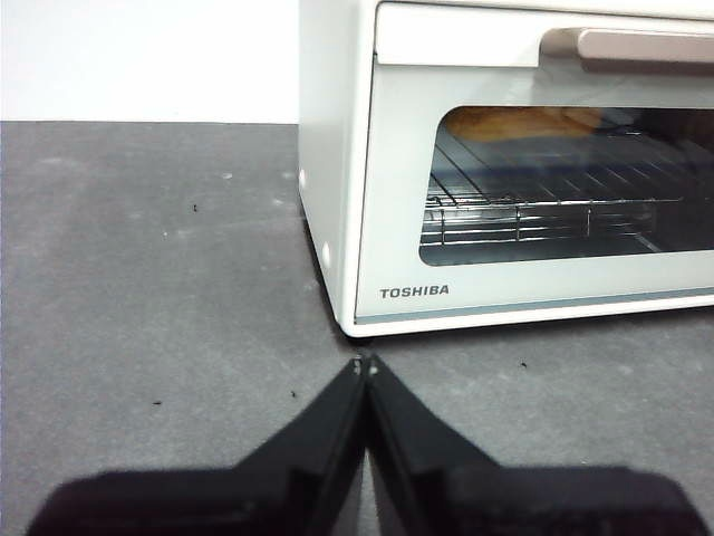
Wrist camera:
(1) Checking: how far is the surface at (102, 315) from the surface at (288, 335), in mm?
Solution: 123 millimeters.
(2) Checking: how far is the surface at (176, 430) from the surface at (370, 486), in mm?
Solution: 103 millimeters.
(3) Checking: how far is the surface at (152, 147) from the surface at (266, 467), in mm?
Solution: 600 millimeters.
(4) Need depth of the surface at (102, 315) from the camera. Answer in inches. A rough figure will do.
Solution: 13 inches.
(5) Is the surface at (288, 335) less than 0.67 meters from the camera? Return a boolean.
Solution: True
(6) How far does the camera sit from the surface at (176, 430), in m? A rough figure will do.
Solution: 0.26 meters.
